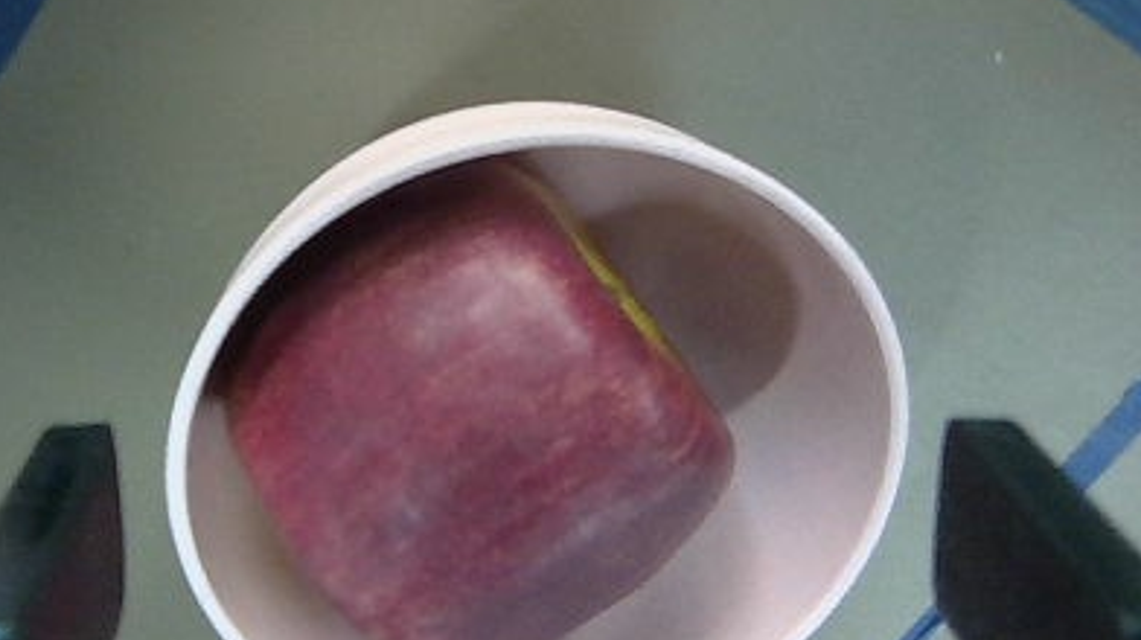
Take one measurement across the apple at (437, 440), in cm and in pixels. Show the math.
Actual size ≈ 6.8 cm
Endpoints: (289, 550), (634, 297)
Size in pixels = √((634 - 289)² + (550 - 297)²) = 428 px
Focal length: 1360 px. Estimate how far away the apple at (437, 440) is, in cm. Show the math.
Depth = focal length × actual size / size in pixels = 1360 × 6.8 / 428 = 21.6 cm
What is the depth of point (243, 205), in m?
0.252
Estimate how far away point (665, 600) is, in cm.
25.0
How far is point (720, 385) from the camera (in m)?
0.256
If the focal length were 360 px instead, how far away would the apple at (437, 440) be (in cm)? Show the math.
Depth = focal length × actual size / size in pixels = 360 × 6.8 / 428 = 5.7 cm
